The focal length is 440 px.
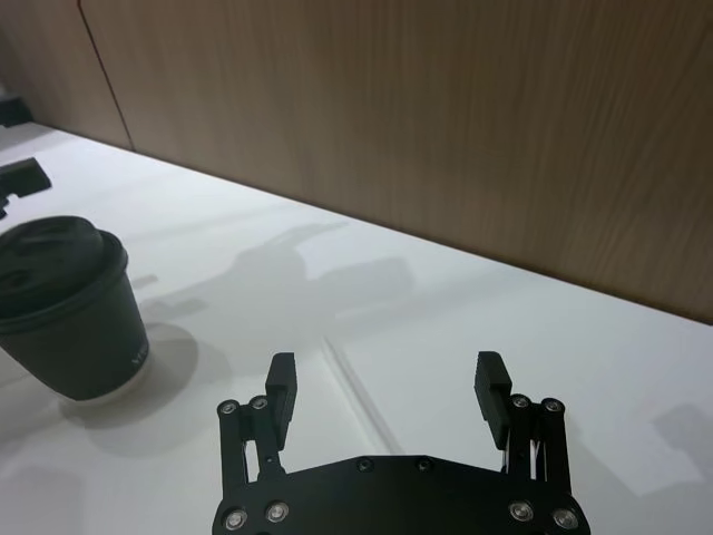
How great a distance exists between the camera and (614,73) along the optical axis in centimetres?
26.6

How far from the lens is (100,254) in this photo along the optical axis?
0.255m

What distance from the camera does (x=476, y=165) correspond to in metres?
0.355

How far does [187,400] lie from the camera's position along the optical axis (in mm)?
294

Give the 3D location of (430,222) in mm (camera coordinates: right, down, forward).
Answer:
(68, -43, 417)

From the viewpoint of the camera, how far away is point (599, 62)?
0.877 feet

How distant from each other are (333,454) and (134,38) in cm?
51.7

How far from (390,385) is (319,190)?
0.252 metres

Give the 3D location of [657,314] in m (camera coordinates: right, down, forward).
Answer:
(0.229, 0.036, 0.331)

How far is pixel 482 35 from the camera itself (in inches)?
11.66

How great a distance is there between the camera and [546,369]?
300mm

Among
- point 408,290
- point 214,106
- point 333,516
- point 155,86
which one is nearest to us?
point 333,516

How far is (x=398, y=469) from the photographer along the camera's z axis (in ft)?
0.362

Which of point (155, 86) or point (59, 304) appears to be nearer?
point (59, 304)

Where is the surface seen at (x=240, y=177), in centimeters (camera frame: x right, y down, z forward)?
(-14.7, -11.1, 54.1)

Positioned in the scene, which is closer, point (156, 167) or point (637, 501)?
point (637, 501)

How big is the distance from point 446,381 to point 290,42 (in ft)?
1.040

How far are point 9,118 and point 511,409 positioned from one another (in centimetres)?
97.6

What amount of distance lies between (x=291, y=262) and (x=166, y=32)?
0.975 feet

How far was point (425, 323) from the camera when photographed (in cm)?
34.0

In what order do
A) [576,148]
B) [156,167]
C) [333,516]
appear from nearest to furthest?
[333,516] → [576,148] → [156,167]

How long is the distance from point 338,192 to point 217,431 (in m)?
0.270

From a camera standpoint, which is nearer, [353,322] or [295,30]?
[353,322]
